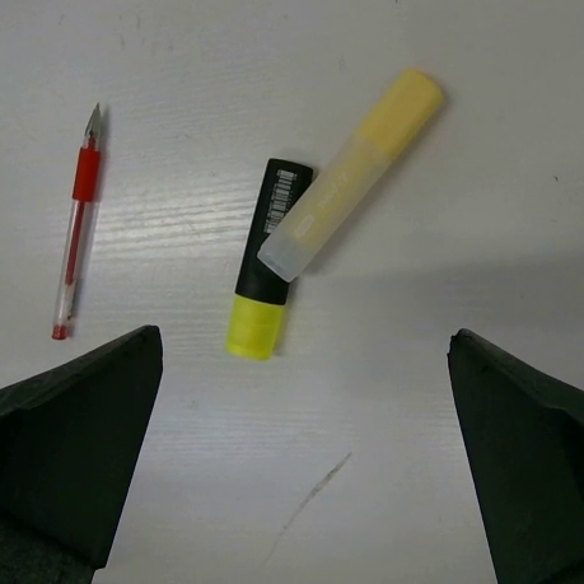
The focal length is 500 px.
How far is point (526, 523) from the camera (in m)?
0.093
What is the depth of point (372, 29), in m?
0.248
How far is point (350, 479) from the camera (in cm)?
28.0
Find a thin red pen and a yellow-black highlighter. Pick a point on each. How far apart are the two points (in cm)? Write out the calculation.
Thin red pen: at (84, 195), depth ≈ 27.8 cm
Yellow-black highlighter: at (262, 292), depth ≈ 25.8 cm
Difference in the image plane ≈ 11.5 cm
Depth difference = 27.8 - 25.8 = 2.0 cm
Total distance = √(difference in the image plane² + depth difference²) = √(11.5² + 2.0²) = 11.7 cm
